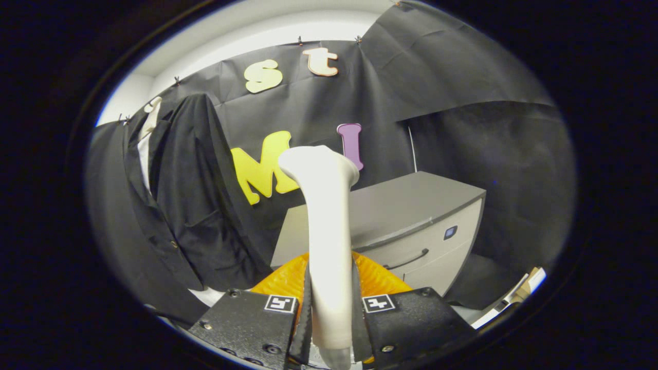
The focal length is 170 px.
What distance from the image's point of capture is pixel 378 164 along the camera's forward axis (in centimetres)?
83.4

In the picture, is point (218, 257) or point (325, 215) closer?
point (325, 215)

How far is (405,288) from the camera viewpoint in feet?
0.241

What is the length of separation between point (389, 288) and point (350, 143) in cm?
77.9

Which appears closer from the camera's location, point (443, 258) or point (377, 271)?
point (377, 271)

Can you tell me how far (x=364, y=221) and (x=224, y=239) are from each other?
1.047ft

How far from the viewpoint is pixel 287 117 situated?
0.673 metres

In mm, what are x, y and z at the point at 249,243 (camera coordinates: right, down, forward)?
(-192, 147, 322)

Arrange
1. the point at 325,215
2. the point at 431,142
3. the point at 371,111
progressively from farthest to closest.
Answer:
the point at 371,111 → the point at 431,142 → the point at 325,215

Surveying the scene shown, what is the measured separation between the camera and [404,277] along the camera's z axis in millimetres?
327

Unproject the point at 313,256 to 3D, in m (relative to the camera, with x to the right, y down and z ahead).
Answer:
(-0.015, 0.059, 0.113)

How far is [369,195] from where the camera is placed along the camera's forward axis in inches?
20.50

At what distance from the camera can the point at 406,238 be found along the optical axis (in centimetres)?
28.6

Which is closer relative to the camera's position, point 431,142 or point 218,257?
point 218,257

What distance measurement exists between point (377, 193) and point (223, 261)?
487 millimetres

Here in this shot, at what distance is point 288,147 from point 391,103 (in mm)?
556

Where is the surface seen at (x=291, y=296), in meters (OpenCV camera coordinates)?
(-0.022, 0.064, 0.064)

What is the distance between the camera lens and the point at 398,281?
0.268 feet

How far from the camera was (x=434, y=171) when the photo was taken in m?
0.670

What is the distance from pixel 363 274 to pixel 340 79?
905mm

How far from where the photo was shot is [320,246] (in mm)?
116

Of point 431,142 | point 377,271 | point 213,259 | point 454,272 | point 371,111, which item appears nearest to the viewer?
point 377,271

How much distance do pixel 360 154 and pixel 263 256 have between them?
0.701 metres
